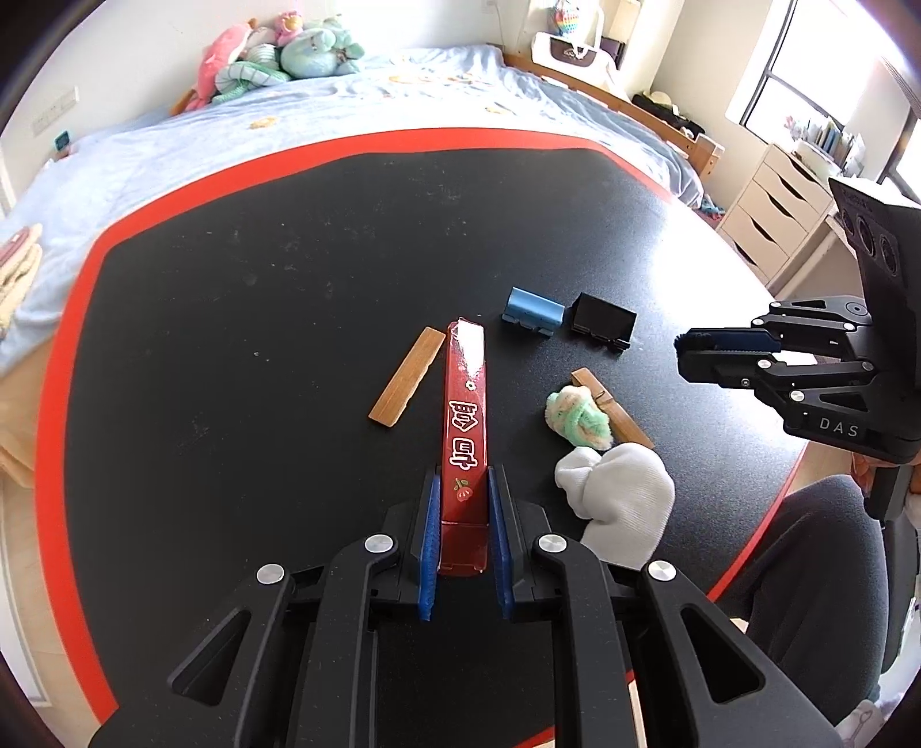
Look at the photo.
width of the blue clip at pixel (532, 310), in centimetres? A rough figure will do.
2 centimetres

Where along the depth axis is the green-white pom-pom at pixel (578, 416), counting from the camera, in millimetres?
160 millimetres

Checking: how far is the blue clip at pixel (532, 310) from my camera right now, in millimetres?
186 millimetres

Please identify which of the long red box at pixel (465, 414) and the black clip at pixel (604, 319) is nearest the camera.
The long red box

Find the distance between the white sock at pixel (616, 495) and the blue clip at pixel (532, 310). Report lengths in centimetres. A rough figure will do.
11 centimetres

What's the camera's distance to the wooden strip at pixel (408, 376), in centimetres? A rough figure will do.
17 centimetres

